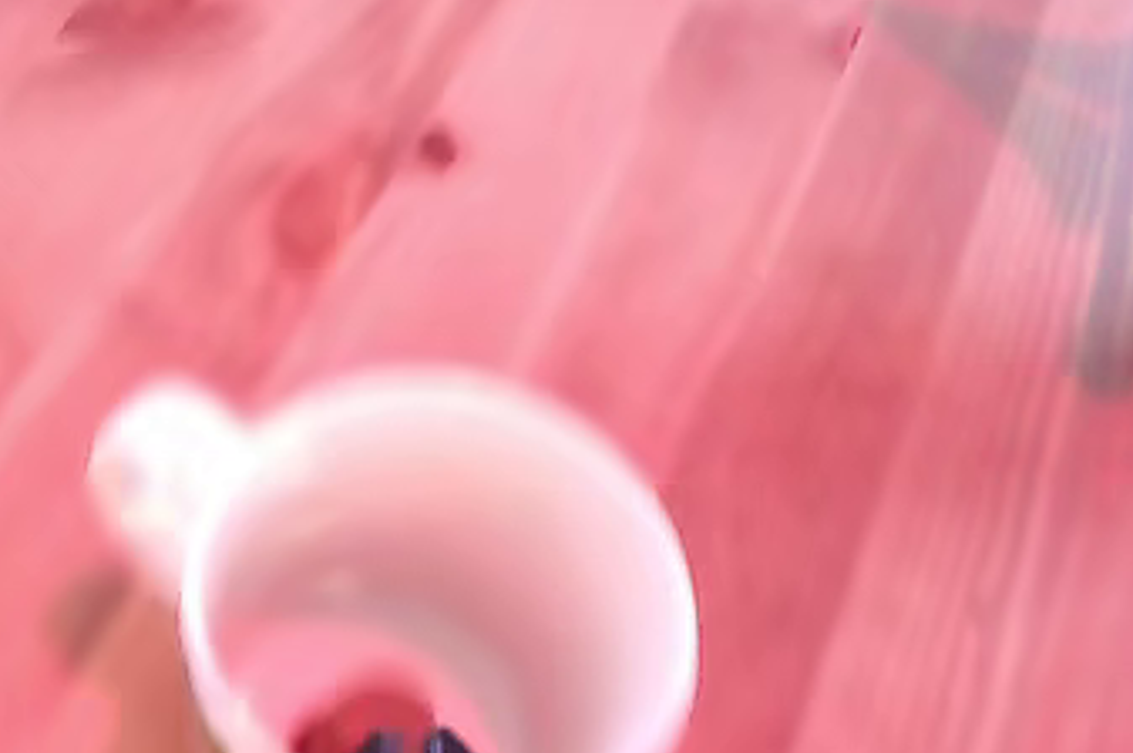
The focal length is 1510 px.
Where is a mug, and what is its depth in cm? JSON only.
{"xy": [428, 532], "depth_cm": 28.6}
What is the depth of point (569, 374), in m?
0.360
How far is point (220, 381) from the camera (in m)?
0.344
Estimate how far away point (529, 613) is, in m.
0.289
